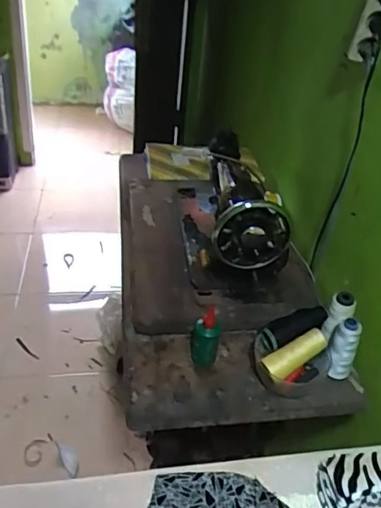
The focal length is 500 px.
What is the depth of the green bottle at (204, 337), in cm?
83.3
